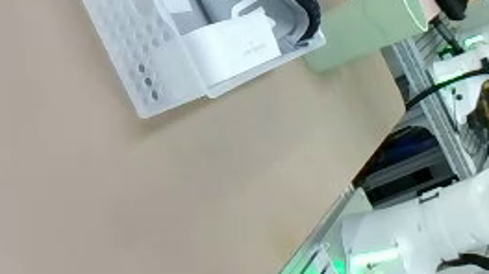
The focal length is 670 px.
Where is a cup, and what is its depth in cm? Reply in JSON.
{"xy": [386, 15], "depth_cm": 79.4}
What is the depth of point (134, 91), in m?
0.537
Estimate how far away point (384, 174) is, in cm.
234.7
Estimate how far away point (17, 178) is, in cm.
41.4
